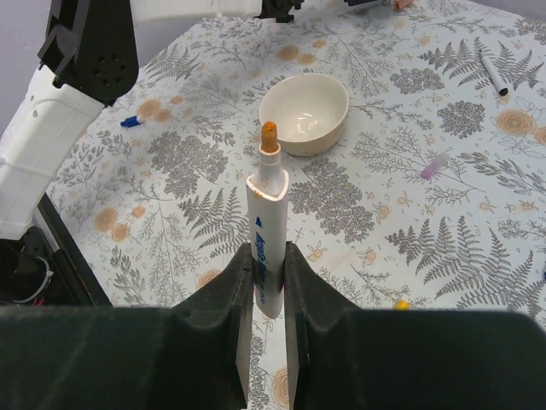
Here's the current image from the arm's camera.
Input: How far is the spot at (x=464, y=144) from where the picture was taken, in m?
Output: 0.417 m
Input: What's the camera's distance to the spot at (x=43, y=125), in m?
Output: 0.349 m
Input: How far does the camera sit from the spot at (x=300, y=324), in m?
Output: 0.066 m
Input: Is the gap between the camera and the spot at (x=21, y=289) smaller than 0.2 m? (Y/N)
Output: N
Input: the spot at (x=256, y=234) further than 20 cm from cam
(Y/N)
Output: N
